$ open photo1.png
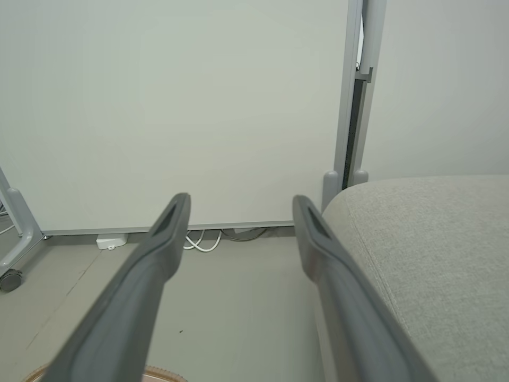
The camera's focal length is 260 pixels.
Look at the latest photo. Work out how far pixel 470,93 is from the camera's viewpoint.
Roughly 61.3 cm from the viewpoint.

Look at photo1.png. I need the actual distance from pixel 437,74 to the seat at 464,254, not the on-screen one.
About 50.9 cm apart.

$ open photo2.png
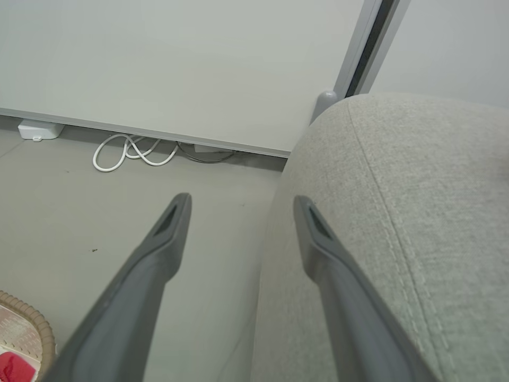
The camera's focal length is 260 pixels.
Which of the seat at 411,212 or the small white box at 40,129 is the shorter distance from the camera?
The seat is closest.

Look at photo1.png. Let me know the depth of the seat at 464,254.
Close to 26.7 cm.

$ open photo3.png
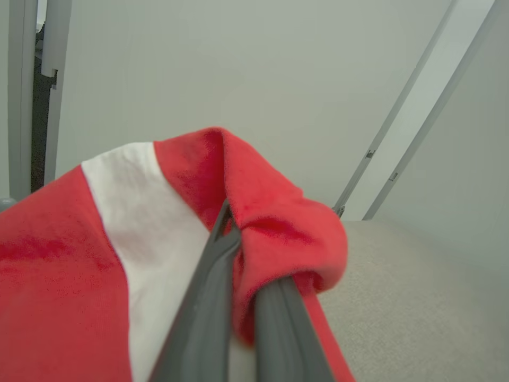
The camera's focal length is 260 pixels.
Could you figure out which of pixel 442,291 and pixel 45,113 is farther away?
Pixel 442,291 is further.

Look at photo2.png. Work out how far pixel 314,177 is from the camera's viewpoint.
22.0 cm, roughly.

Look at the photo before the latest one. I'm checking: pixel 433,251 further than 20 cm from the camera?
nope

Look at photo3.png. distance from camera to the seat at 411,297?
Looks like 45.0 cm.

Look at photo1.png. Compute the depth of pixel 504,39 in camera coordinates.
Its depth is about 55.3 cm.

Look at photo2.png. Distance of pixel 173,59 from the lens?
Depth: 51.0 cm.

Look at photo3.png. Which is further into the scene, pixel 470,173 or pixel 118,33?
Pixel 470,173.

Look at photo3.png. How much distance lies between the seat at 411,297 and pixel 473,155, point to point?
The distance is about 61.6 cm.

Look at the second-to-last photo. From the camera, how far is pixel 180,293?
42.5 cm from the camera.

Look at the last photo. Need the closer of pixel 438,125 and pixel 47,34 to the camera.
Pixel 47,34 is closer to the camera.

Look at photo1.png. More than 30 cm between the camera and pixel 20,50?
yep

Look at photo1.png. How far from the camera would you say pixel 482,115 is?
63.8 cm.

